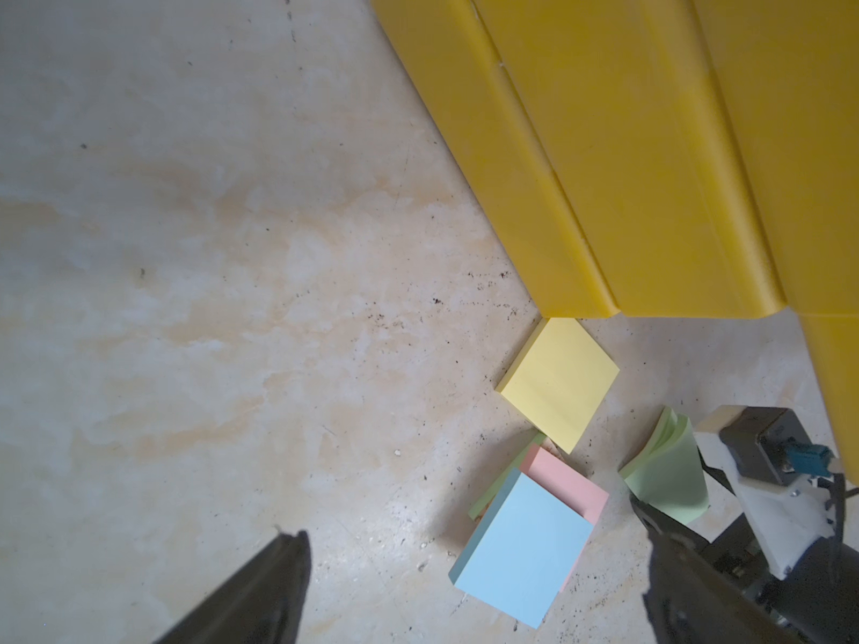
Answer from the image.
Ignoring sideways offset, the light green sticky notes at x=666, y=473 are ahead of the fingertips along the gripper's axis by 0.154 m.
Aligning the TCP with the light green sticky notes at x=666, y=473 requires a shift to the right.
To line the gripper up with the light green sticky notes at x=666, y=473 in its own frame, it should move 0.171 m to the right and 0.142 m down.
